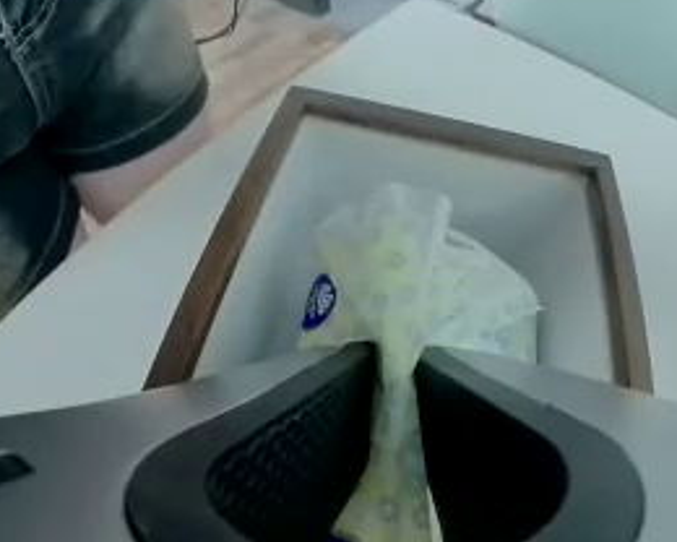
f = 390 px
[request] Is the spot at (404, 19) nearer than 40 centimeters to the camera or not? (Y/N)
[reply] Y
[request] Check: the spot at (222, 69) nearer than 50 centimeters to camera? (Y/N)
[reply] N
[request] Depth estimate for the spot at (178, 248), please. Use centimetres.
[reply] 21.1 centimeters
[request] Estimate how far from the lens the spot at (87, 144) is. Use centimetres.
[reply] 24.3 centimeters
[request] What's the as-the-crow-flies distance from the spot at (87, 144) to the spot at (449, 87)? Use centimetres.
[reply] 26.5 centimeters
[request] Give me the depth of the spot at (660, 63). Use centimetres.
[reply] 106.1 centimeters
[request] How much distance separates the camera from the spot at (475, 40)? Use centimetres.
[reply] 29.0 centimeters
